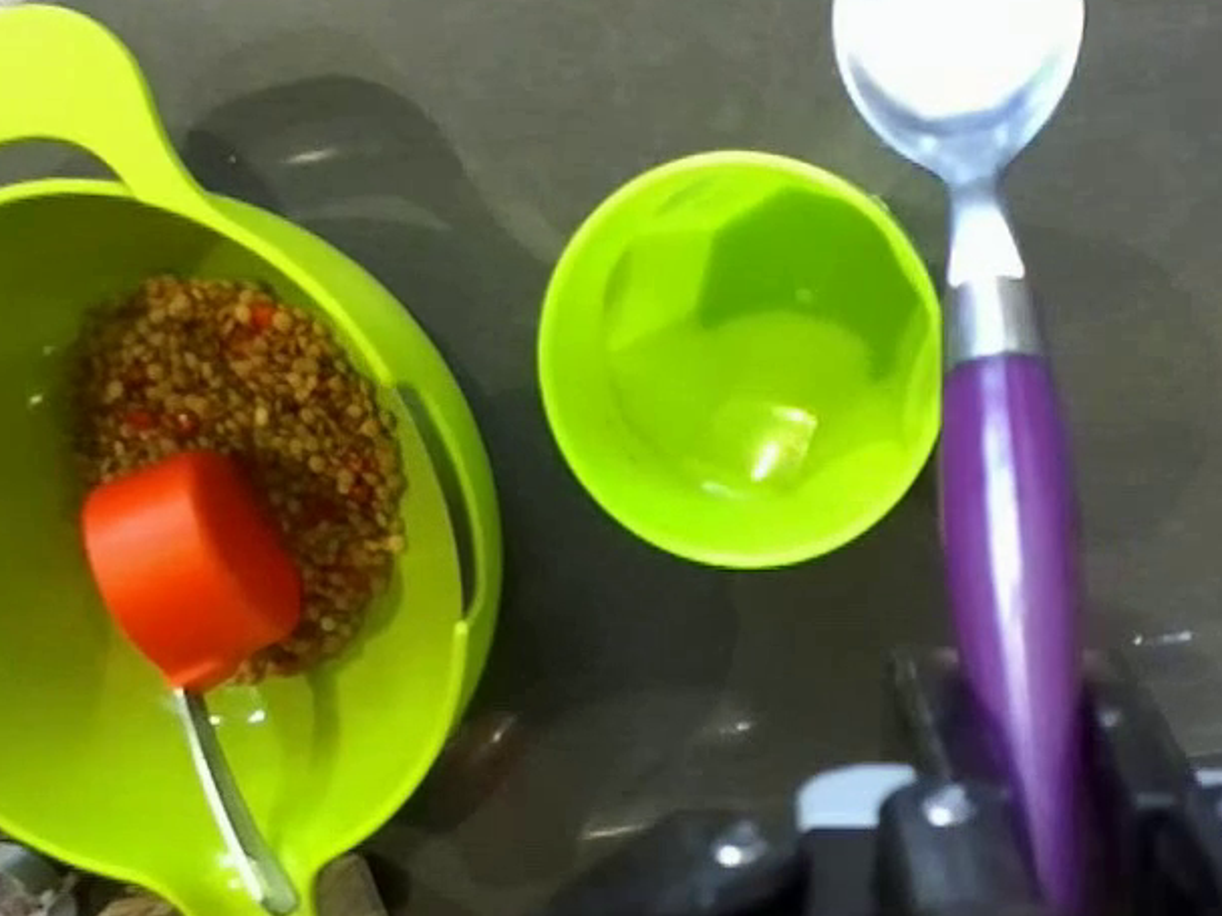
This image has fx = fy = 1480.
[request] What does the red scoop measure across? Answer in centimeters. Just the number.
[reply] 5.1
[request] depth from camera for the wide green bowl located at (13, 691)
Answer in centimeters. Just the number.
[reply] 43.0
[request] Estimate the camera's range to the red scoop. Answer in centimeters. Just the number.
[reply] 39.7
